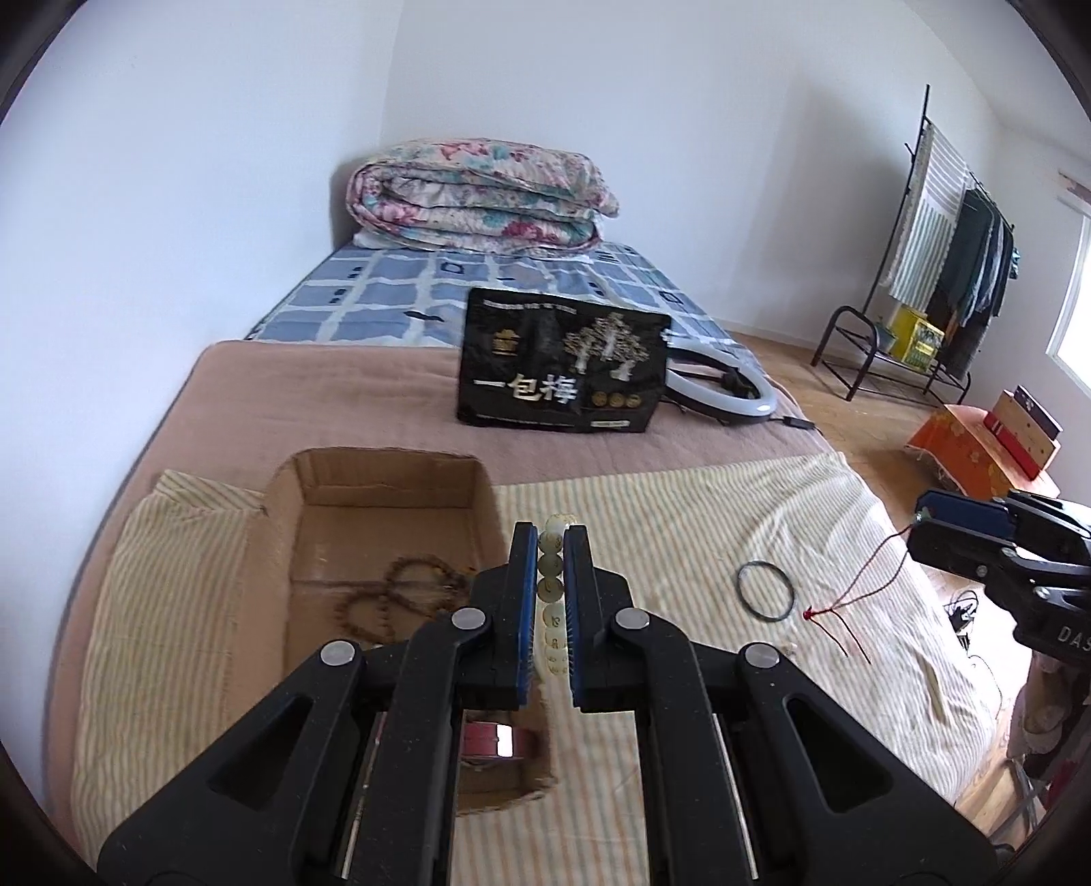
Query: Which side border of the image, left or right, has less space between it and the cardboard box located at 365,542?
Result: Left.
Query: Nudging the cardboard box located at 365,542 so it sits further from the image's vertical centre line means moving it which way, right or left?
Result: Left.
